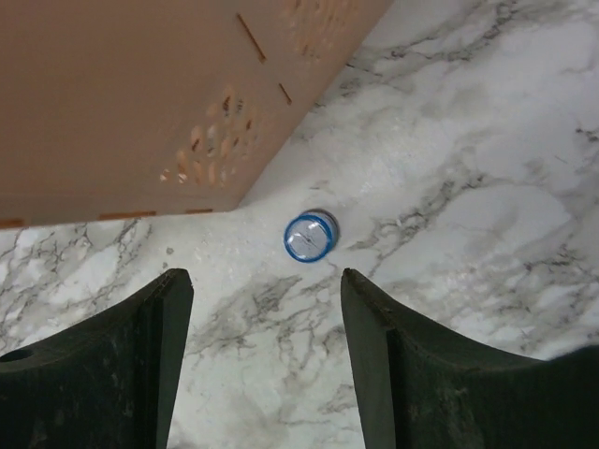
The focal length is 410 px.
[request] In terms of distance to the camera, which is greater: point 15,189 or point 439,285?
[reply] point 439,285
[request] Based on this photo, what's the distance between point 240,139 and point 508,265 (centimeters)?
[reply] 19.6
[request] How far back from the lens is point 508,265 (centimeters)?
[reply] 27.7
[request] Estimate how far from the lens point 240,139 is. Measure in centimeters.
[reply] 21.2
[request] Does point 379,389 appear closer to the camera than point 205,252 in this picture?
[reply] Yep.
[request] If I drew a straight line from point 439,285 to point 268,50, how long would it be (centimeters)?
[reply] 19.4
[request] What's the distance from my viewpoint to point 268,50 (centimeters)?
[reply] 17.3
